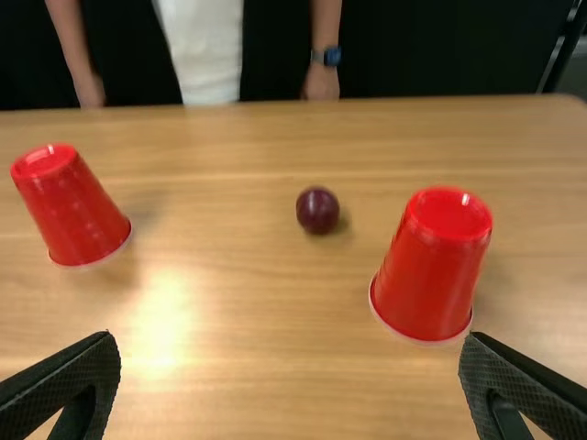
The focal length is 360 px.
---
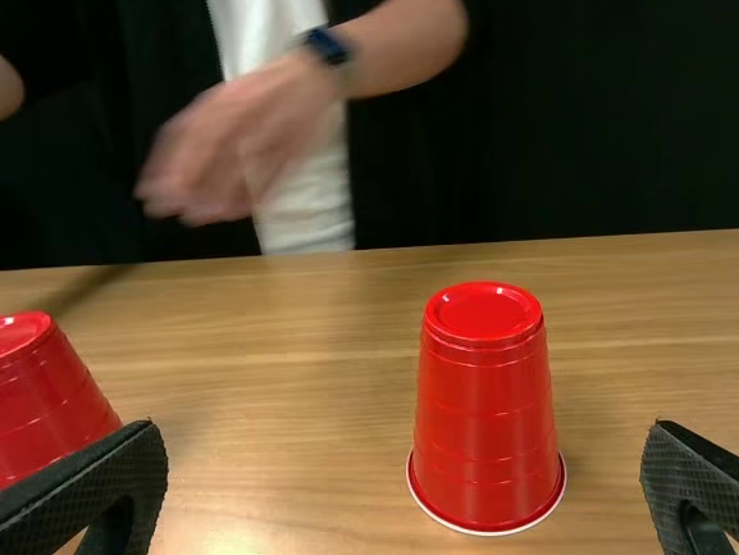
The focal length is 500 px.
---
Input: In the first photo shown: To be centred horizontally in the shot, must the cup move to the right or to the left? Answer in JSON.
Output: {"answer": "left"}
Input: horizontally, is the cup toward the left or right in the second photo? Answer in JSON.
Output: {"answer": "right"}
